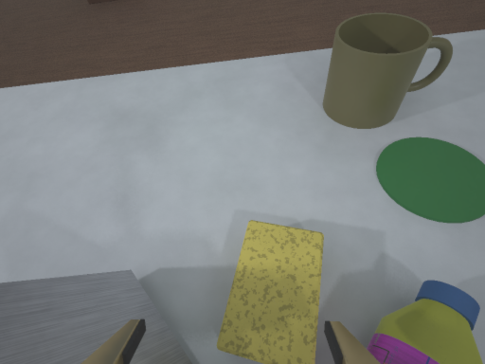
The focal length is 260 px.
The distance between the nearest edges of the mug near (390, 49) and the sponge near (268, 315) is 15.6 centimetres.
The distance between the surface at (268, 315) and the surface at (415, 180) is 18.9 centimetres.
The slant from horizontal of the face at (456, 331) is 29°.
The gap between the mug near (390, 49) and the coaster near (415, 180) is 2.8 centimetres.
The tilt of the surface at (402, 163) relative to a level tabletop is 0°.
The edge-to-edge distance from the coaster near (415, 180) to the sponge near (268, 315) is 8.8 centimetres.
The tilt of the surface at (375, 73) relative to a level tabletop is 90°.
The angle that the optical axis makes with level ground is 54°.
